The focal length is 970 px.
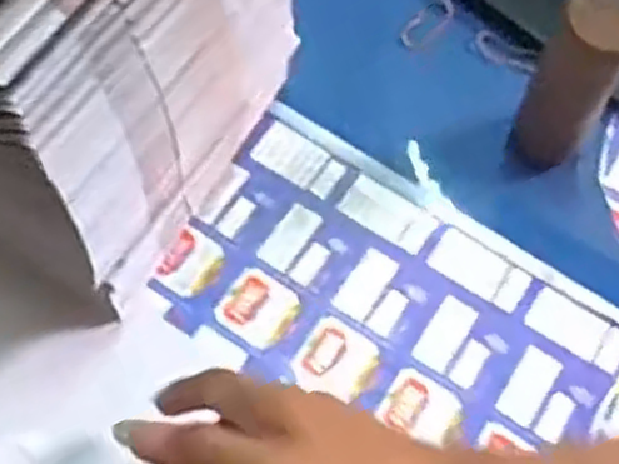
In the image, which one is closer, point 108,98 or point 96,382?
point 108,98

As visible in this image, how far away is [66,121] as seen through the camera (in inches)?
15.25

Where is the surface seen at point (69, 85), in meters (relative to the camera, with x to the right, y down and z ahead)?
(-0.097, -0.059, 0.385)

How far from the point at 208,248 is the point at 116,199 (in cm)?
9.6

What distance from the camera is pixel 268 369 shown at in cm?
49.7

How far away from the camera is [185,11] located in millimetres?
430

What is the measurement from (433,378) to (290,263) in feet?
0.310

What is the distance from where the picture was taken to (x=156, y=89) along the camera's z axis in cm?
42.7

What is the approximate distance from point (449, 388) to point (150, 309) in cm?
15.7

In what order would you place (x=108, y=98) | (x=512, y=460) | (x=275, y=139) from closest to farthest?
(x=512, y=460), (x=108, y=98), (x=275, y=139)

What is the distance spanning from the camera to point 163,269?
0.513m

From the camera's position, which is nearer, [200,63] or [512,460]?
[512,460]

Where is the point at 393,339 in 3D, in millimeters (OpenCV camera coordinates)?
(43, 55, 508)

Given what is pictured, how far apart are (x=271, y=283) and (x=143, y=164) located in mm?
110

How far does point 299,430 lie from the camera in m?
0.360

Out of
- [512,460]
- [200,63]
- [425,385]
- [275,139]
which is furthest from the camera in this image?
[275,139]

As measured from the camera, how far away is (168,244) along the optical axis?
1.695 ft

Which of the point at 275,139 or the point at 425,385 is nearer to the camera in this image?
the point at 425,385

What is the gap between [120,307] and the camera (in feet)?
1.634

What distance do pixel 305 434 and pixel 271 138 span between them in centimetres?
23.8

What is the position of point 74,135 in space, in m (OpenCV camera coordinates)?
(-0.097, -0.039, 0.393)

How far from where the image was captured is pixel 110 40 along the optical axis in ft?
1.309

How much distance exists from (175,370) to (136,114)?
0.137 m
